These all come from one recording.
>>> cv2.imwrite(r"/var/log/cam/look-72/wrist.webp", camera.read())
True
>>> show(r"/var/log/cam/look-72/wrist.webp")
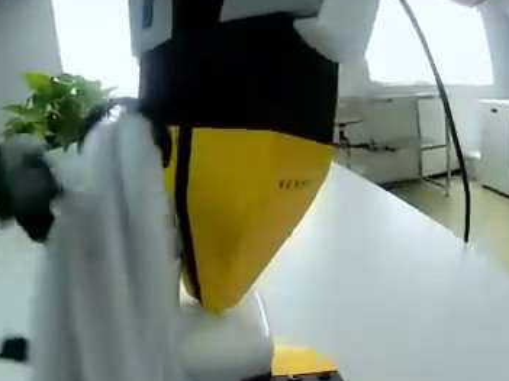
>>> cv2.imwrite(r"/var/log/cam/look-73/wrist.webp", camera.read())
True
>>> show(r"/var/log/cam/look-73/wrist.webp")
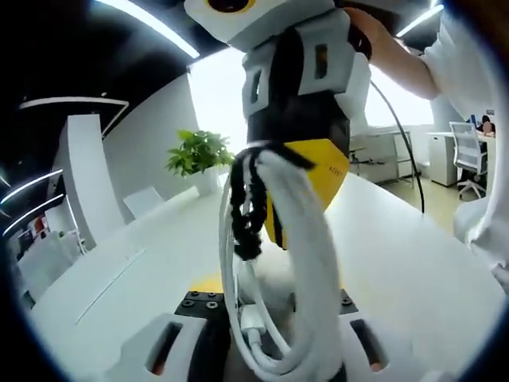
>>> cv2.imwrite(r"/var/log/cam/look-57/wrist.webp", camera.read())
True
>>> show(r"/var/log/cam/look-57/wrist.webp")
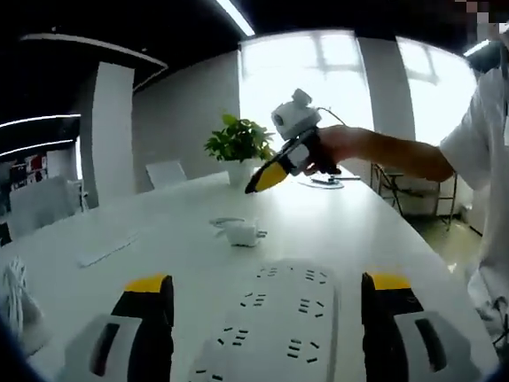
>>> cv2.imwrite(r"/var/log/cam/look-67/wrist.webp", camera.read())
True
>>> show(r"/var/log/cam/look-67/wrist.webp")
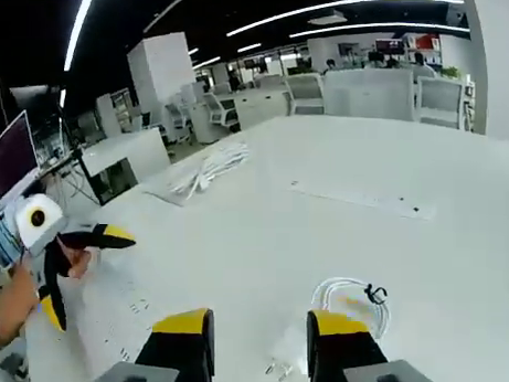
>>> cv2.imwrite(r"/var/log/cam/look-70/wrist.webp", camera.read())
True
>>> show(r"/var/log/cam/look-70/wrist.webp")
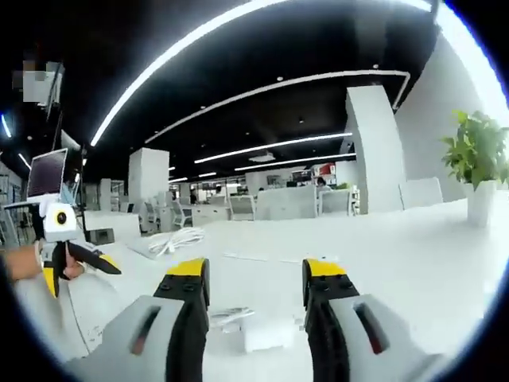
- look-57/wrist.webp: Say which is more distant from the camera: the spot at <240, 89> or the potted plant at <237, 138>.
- the spot at <240, 89>
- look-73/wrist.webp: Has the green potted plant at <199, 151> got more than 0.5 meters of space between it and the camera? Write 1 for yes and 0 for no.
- 1
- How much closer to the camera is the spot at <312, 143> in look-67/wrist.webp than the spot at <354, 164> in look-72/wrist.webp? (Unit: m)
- 1.66 meters
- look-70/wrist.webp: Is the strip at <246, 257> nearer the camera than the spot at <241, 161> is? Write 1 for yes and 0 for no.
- 1
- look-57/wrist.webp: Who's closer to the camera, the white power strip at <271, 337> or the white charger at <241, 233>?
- the white power strip
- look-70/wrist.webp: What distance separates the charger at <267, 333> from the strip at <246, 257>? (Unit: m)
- about 0.27 meters
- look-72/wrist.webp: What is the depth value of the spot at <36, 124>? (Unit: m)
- about 0.65 meters
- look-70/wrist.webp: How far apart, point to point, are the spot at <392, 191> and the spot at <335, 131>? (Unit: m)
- about 2.89 meters
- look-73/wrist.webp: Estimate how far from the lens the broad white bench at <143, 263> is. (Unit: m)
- about 0.27 meters
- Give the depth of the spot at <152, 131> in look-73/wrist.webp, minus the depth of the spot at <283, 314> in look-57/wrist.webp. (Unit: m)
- 2.05 meters
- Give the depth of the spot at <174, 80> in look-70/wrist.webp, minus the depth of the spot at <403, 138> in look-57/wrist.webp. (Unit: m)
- 0.31 meters
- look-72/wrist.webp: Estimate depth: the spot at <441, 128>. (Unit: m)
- about 2.36 meters
